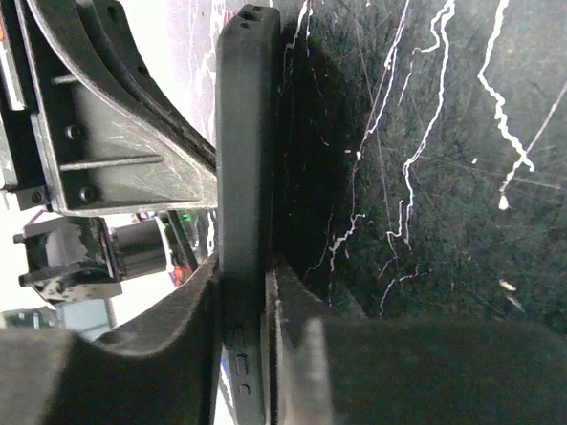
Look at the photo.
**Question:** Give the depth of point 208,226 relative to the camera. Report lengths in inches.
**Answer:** 12.7 inches

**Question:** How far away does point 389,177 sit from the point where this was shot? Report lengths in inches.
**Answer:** 4.5 inches

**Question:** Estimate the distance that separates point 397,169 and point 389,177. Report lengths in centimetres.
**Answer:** 0.4 centimetres

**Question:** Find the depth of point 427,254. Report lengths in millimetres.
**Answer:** 107 millimetres

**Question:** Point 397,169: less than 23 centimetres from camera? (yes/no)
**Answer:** yes

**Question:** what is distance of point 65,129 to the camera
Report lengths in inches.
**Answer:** 7.1 inches

